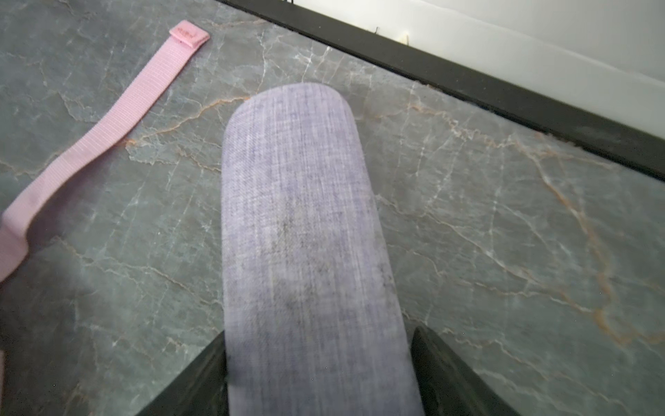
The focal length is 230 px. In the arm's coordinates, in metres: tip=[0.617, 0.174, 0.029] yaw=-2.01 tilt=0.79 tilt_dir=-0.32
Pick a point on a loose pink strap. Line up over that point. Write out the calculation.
Loose pink strap: pixel (108, 122)
Where the gripper would land: (322, 339)
Error right in the image ≈ -0.145 m
Error up in the image ≈ 0.118 m
Image right, in the arm's axes = (cos(yaw), sin(yaw)) = (cos(-2.01), sin(-2.01)) = (-0.425, -0.905)
Image up, in the arm's axes = (-sin(yaw), cos(yaw)) = (0.905, -0.425)
Move = error right × image right + error up × image up = -0.145 × (-0.425, -0.905) + 0.118 × (0.905, -0.425) = (0.168, 0.081) m
New position = tip + move = (0.617, 0.174) + (0.168, 0.081) = (0.785, 0.255) m
Length of the move = √(0.168² + 0.081²) = 0.187 m
Lined up before the move (within 0.02 m)? 0.187 ≥ 0.02, so no
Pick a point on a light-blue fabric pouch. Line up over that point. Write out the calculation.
Light-blue fabric pouch: pixel (299, 216)
Where the gripper would land: (322, 339)
Error right in the image ≈ -0.005 m
Error up in the image ≈ 0.042 m
Image right, in the arm's axes = (cos(yaw), sin(yaw)) = (cos(-2.01), sin(-2.01)) = (-0.425, -0.905)
Image up, in the arm's axes = (-sin(yaw), cos(yaw)) = (0.905, -0.425)
Move = error right × image right + error up × image up = -0.005 × (-0.425, -0.905) + 0.042 × (0.905, -0.425) = (0.040, -0.013) m
New position = tip + move = (0.617, 0.174) + (0.040, -0.013) = (0.657, 0.161) m
Length of the move = √(0.040² + (-0.013)²) = 0.042 m
Lined up before the move (within 0.02 m)? 0.042 ≥ 0.02, so no
